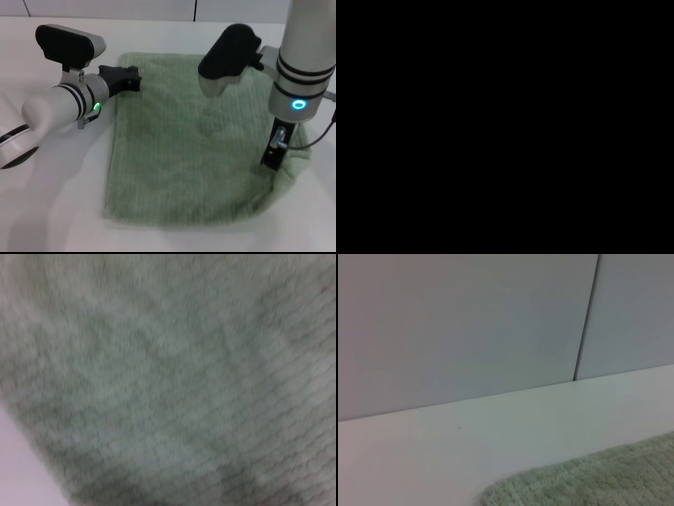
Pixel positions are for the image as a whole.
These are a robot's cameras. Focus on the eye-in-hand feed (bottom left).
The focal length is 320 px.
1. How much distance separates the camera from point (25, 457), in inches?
8.5
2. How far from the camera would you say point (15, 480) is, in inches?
8.5
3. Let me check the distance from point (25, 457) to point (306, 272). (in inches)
8.6
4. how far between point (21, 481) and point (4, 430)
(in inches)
1.5
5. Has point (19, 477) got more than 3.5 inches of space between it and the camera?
Yes.
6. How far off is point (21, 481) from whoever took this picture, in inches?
8.5
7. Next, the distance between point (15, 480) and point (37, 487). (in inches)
0.6
